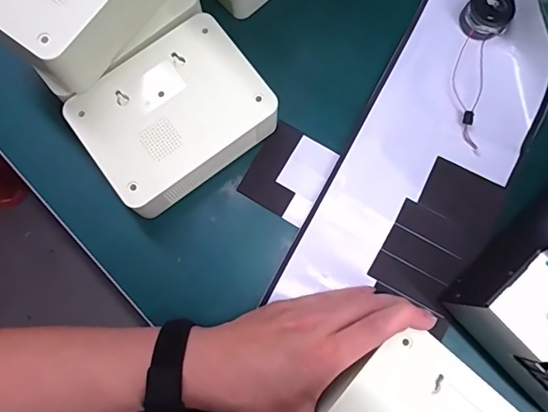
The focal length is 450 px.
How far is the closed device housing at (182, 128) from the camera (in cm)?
36.1
